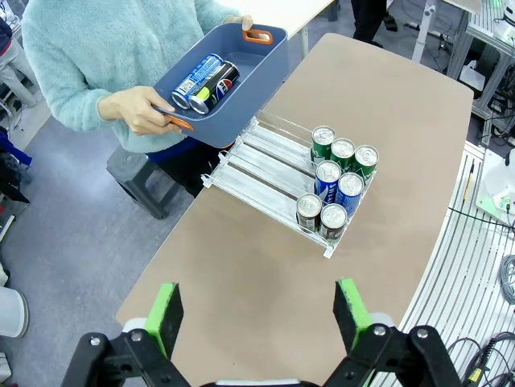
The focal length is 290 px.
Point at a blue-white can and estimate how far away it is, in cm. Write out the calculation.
Position in the image: (327, 169)
Edge pixels: (315, 179), (337, 184)
Span in pixels = sqrt((337 - 315)^2 + (184 - 179)^2) = 23 px
True span ≈ 4.6 cm
Depth = focal length * true span / span in pixels = 290 * 4.6 / 23 = 58.0 cm
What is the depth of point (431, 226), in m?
0.626
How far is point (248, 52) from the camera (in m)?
0.642
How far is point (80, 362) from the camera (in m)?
0.072
